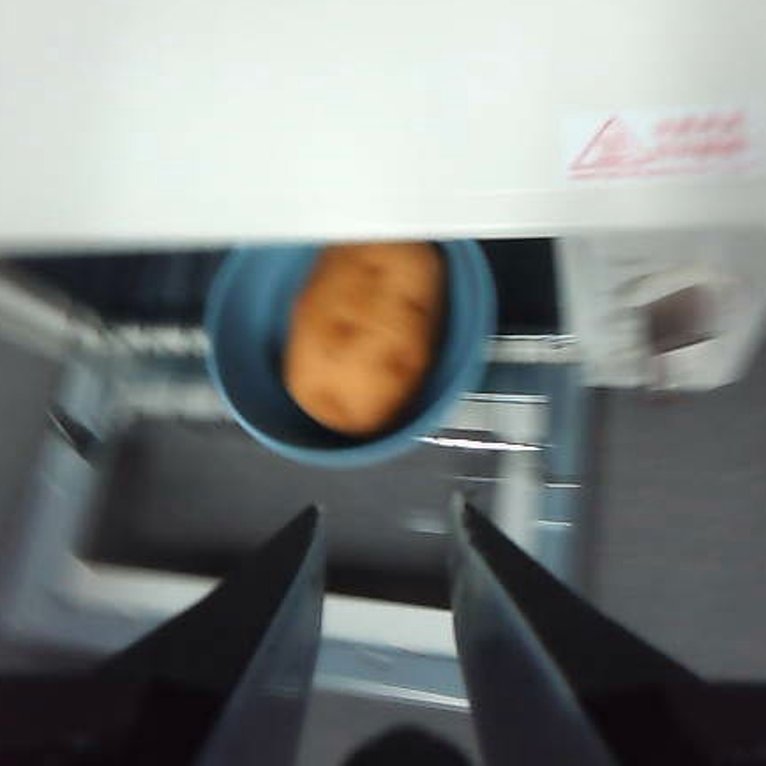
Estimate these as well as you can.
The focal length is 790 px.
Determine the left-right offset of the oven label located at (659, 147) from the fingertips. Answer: Best guess: 0.078 m to the right.
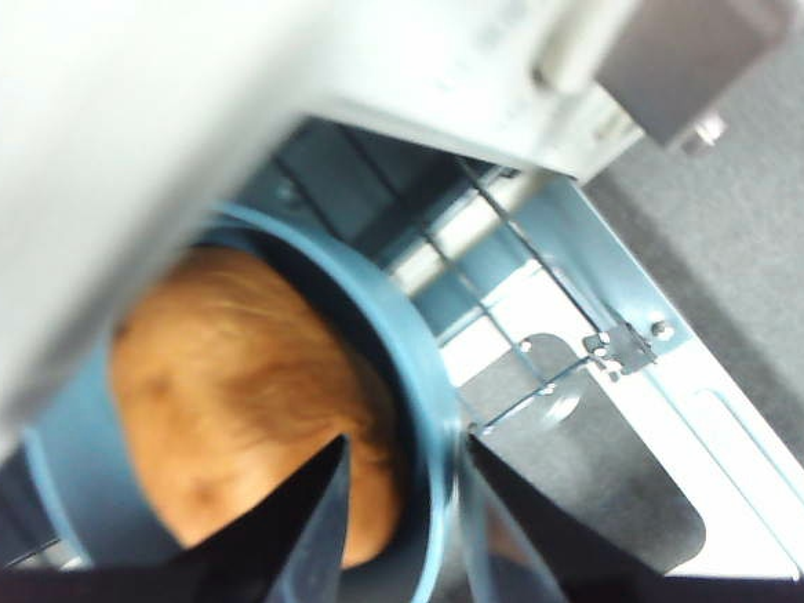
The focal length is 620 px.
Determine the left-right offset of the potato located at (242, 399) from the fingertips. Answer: Best guess: 0.036 m to the left.
